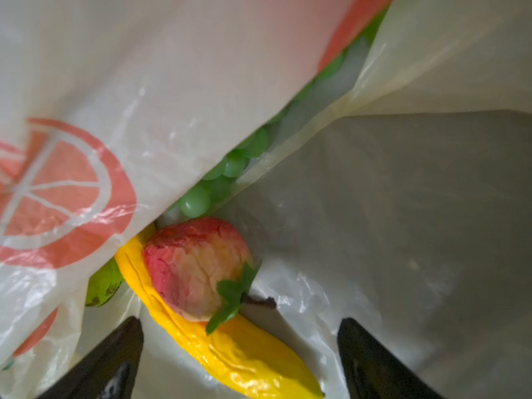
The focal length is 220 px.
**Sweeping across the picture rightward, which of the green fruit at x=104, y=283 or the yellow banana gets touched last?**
The yellow banana

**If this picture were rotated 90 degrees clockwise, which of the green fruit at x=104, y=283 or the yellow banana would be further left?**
The yellow banana

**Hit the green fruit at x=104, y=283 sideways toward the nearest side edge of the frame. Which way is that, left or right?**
Left

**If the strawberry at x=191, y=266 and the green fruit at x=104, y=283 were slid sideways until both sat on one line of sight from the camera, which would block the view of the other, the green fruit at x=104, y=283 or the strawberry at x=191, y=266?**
The strawberry

